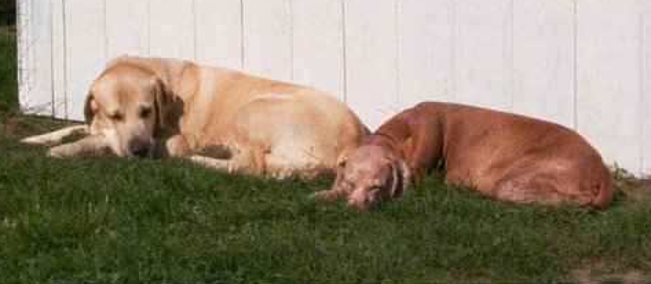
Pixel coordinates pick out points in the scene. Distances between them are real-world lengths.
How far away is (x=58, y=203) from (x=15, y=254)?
0.76 meters

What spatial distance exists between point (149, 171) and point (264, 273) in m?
1.79

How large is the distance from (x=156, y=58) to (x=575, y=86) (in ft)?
10.5

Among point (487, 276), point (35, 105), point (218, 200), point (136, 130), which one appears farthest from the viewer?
point (35, 105)

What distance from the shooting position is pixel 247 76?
793 cm

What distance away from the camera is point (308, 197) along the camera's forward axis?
5996 millimetres

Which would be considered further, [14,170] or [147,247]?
[14,170]

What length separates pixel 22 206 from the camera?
587cm

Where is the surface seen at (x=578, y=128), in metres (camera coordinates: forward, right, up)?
(6.77, 1.67, 0.09)

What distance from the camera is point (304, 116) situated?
7075 millimetres

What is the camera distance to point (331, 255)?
17.0ft

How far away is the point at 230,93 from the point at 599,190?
2.99 meters

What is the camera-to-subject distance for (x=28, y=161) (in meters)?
6.61

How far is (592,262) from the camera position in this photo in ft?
17.2

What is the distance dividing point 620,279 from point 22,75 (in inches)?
245

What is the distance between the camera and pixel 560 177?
6.08m

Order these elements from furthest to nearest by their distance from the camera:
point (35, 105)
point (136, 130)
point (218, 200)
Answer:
point (35, 105) → point (136, 130) → point (218, 200)

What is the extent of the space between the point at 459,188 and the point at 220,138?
2011mm

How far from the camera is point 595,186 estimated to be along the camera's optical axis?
6.03 meters

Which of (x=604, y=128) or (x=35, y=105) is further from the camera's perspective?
(x=35, y=105)

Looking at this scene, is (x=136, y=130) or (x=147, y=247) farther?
(x=136, y=130)

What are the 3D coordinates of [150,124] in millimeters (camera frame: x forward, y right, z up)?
(7363, -1261, 124)

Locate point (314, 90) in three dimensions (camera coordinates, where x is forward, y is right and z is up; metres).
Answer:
(7.53, -0.08, 0.38)
